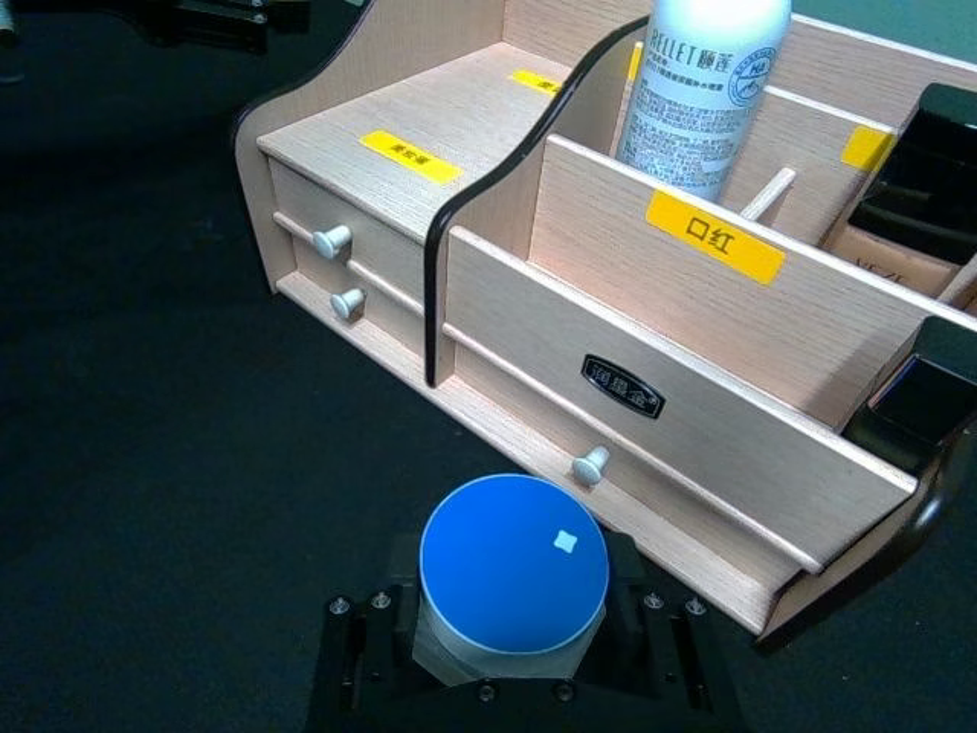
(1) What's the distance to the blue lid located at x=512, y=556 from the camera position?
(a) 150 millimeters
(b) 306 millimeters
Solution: a
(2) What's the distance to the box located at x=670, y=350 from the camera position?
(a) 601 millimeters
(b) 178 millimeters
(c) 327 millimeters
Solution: b
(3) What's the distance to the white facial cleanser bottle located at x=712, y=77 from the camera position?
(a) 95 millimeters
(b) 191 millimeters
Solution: b
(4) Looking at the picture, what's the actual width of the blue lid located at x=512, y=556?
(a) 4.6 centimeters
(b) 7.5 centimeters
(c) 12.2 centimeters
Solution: a
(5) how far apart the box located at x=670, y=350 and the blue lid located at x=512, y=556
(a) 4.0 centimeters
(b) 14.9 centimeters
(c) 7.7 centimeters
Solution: c
